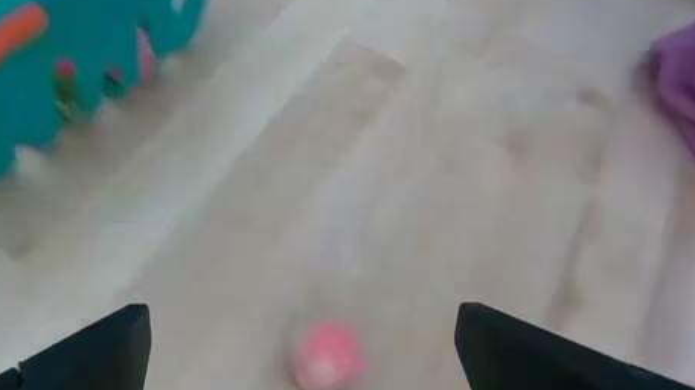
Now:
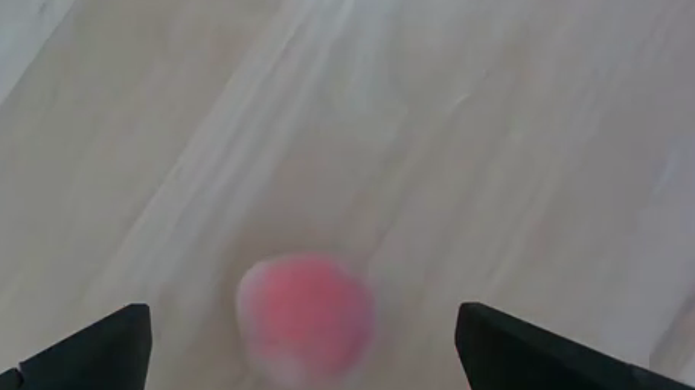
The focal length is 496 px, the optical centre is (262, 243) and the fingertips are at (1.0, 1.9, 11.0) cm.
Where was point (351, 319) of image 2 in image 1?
[354, 357]
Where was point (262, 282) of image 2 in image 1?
[309, 333]
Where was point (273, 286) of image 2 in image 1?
[315, 334]
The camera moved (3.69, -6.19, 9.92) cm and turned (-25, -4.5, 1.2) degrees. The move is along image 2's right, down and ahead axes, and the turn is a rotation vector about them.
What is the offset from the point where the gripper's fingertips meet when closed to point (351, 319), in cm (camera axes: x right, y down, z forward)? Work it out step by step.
Same point in image 1: (354, 357)
Lens distortion: small
With the camera's turn undone = (354, 357) rotated by (25, 4.5, -1.2) degrees = (395, 135)
Shift in y = 135 - 319 = -184 px
Pixels from centre = 135 - 243 = -108 px
Depth = (focal length * move down - pixels from centre * move ahead) / shift = (496 * (-6.19) - (-108) * 9.92) / (-184) = (-3070.24 - (-1071.36)) / (-184) = -1998.88 / (-184) = 10.9 cm
Right of the camera = (x - centre x) * depth / focal length = (351 - 262) * 10.9 / 496 = 2.0 cm
Down from the camera = (y - centre y) * depth / focal length = (319 - 243) * 10.9 / 496 = 1.7 cm
Offset = (right, down, depth) - fingertips = (2.0, 1.7, 10.9) - (1.0, 1.9, 11.0) = (1.0, -0.2, -0.1) cm
Between the fingers? yes
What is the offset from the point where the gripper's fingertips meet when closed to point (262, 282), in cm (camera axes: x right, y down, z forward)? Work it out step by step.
Same point in image 1: (309, 333)
Lens distortion: small
With the camera's turn undone = (309, 333) rotated by (25, 4.5, -1.2) degrees = (350, 111)
Shift in y = 111 - 282 = -171 px
Pixels from centre = 111 - 243 = -132 px
Depth = (focal length * move down - pixels from centre * move ahead) / shift = (496 * (-6.19) - (-132) * 9.92) / (-171) = (-3070.24 - (-1309.44)) / (-171) = -1760.8 / (-171) = 10.3 cm
Right of the camera = (x - centre x) * depth / focal length = (262 - 262) * 10.3 / 496 = 0.0 cm
Down from the camera = (y - centre y) * depth / focal length = (282 - 243) * 10.3 / 496 = 0.8 cm
Offset = (right, down, depth) - fingertips = (0.0, 0.8, 10.3) - (1.0, 1.9, 11.0) = (-1.0, -1.1, -0.7) cm
Between the fingers? maybe
